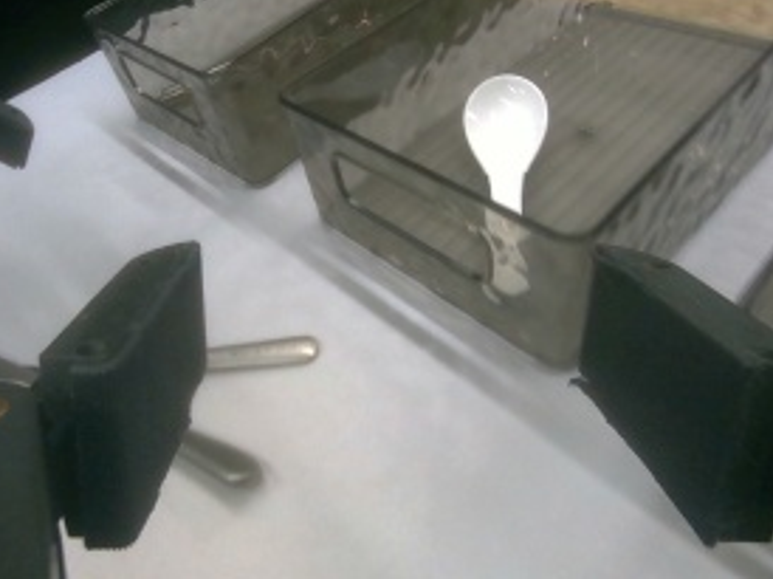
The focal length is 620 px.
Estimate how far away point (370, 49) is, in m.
0.296
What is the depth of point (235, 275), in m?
0.307
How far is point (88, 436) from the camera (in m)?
0.065
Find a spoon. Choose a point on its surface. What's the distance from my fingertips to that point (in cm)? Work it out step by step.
Where the fingertips would meet: pixel (386, 276), depth ≈ 11.2 cm
Spoon: pixel (506, 120), depth ≈ 31.6 cm
Ahead = object depth - fingertip depth = 31.6 - 11.2 = 20.4 cm
Right of the fingertips ≈ 7.8 cm
Down from the fingertips ≈ -6.8 cm
Distance = sqrt(ahead^2 + right^2 + down^2) = sqrt(20.4^2 + 7.8^2 + (-6.8)^2) = 22.9 cm
